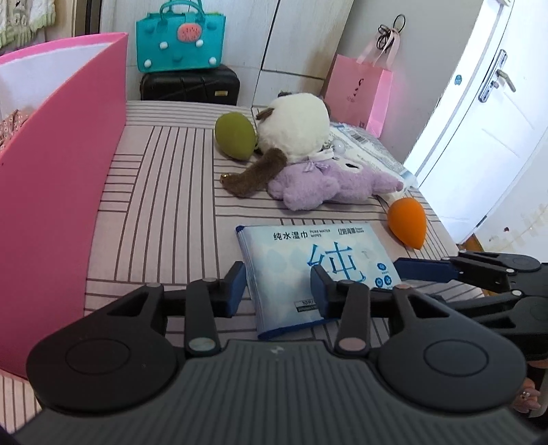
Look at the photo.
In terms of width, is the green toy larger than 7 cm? No
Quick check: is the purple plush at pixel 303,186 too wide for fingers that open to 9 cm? No
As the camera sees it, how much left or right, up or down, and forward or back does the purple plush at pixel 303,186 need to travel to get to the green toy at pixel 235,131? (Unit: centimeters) Left 6.3 cm, then up 5.7 cm, then forward 3.1 cm
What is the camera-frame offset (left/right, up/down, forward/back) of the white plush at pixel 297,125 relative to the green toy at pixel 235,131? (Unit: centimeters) Right 6.0 cm, then up 0.2 cm, then back 1.0 cm
